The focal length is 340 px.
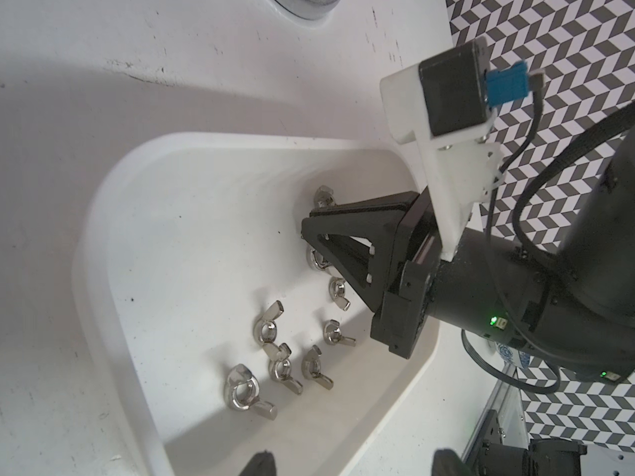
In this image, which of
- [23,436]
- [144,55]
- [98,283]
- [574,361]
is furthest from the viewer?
[144,55]

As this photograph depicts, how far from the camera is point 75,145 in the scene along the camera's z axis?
0.16 m

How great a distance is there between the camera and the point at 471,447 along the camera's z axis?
0.45m

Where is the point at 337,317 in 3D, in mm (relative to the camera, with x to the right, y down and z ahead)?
(18, 61, 268)

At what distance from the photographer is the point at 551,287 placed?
0.17 meters

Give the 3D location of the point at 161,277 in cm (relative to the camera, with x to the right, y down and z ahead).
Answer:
(-7.9, 2.0, 17.5)

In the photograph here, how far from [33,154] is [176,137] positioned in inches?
2.88

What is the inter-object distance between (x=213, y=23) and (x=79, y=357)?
20.0 cm

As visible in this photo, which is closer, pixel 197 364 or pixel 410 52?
pixel 197 364

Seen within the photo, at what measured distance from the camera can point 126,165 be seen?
0.11m

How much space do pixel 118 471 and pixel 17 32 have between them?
181mm

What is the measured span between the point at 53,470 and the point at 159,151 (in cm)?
12.7

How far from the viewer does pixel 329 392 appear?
22.6 centimetres

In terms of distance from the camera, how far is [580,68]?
0.57 metres

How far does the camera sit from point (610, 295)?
13.7 centimetres

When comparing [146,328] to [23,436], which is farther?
[146,328]

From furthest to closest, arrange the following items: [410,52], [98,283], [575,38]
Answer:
[575,38] > [410,52] > [98,283]

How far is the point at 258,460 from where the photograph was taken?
0.08m

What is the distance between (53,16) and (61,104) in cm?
3.7

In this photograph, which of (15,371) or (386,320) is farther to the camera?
(386,320)

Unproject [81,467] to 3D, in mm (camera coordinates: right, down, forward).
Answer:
(-99, 91, 140)

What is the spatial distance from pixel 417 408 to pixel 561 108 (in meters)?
0.56

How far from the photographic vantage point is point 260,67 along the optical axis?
0.839ft
